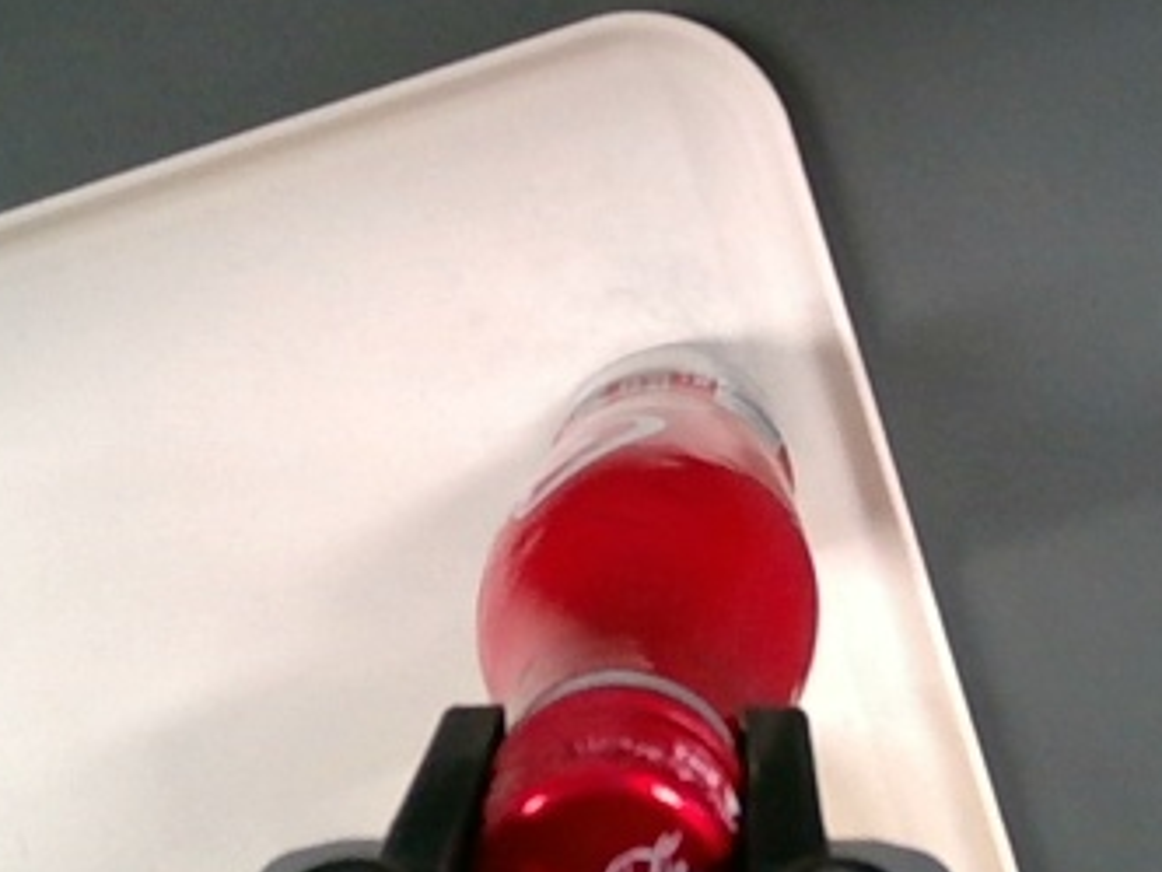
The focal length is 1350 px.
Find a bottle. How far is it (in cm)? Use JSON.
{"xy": [649, 583], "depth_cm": 16.6}
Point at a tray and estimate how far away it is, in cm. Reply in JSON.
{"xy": [19, 562], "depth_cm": 31.2}
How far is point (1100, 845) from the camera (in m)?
0.321
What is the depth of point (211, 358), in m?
0.307
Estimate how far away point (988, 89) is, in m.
0.303
